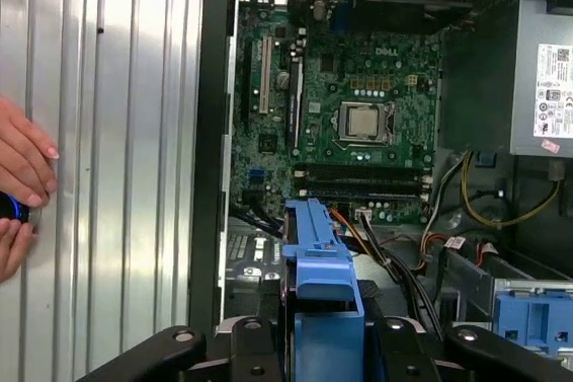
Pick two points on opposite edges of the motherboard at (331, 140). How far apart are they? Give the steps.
True size ≈ 19.9 cm
Edges: (327, 201), (340, 32)
Apparent size = √((340 - 327)² + (201 - 32)²) = 169 px
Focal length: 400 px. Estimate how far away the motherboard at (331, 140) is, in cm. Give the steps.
Depth = focal length · true size / apparent size = 400 · 19.9 / 169 = 47.1 cm
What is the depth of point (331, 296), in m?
0.128
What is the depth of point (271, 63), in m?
0.465
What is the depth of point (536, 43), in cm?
33.4
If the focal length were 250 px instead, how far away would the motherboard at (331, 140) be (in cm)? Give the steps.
Depth = focal length · true size / apparent size = 250 · 19.9 / 169 = 29.4 cm
